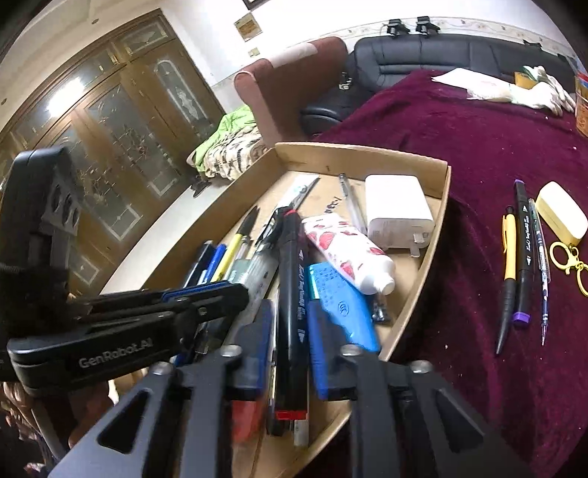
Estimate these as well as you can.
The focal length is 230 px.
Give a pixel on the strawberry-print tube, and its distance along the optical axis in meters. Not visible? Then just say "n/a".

(x=347, y=253), 0.132 metres

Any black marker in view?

yes

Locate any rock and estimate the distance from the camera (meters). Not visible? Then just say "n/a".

n/a

